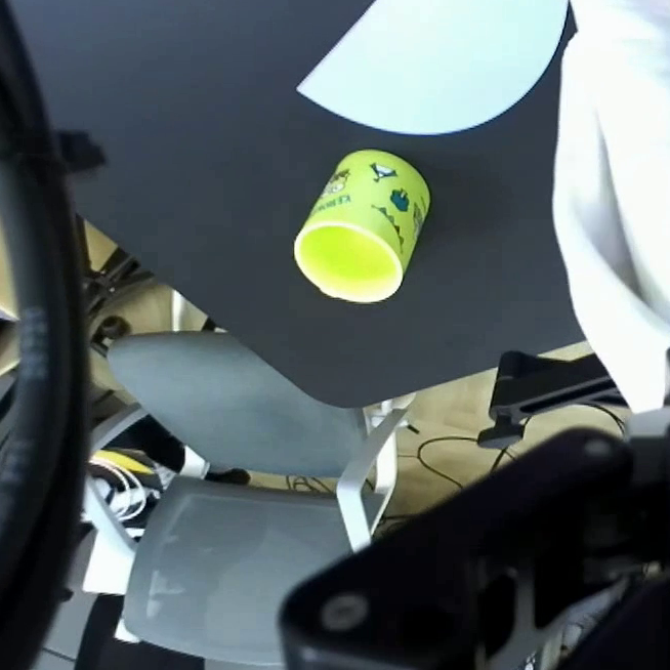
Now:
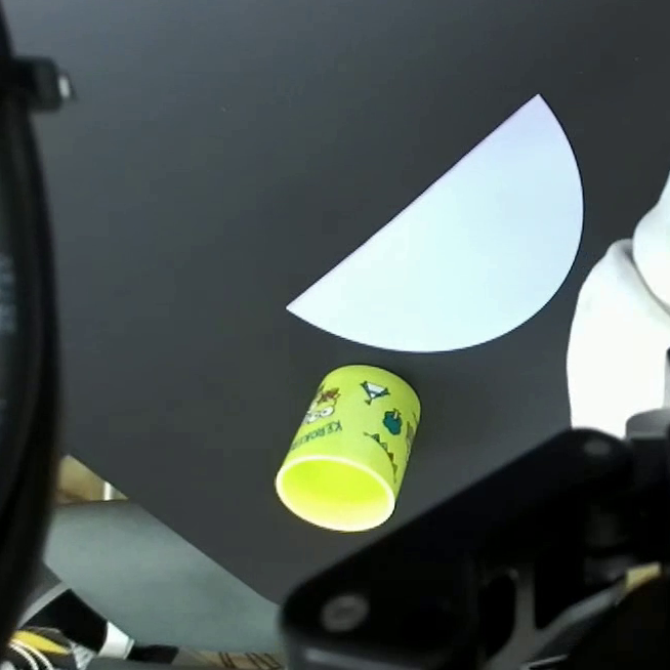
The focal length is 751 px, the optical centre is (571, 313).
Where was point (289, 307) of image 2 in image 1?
[298, 88]
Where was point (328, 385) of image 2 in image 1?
[340, 167]
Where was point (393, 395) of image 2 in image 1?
[401, 177]
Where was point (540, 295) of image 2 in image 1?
[531, 70]
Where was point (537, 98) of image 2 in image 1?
out of view
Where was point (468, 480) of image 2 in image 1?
[478, 273]
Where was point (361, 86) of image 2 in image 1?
out of view
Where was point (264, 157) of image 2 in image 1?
out of view
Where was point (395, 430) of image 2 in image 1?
[403, 208]
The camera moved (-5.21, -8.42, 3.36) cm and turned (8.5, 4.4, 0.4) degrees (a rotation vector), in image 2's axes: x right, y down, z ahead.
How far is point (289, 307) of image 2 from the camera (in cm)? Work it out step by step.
In image 1: (298, 88)
Lens distortion: small
Corrected for the turn = (298, 88) rotated by (-8.5, -4.4, -0.4) degrees = (240, 202)
Shift in y = 202 − 307 = -105 px
Pixels from centre = 202 − 313 = -111 px
Depth = (focal length × move down − pixels from centre × move ahead) ÷ shift = (751 × (-8.42) − (-111) × 3.36) ÷ (-105) = (-6323.42 − (-372.96)) ÷ (-105) = -5950.46 ÷ (-105) = 56.7 cm
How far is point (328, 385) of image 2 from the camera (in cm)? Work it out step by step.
In image 1: (340, 167)
Lens distortion: small
Corrected for the turn = (340, 167) rotated by (-8.5, -4.4, -0.4) degrees = (279, 280)
Shift in y = 280 − 385 = -105 px
Pixels from centre = 280 − 313 = -33 px
Depth = (focal length × move down − pixels from centre × move ahead) ÷ shift = (751 × (-8.42) − (-33) × 3.36) ÷ (-105) = (-6323.42 − (-110.88)) ÷ (-105) = -6212.54 ÷ (-105) = 59.2 cm
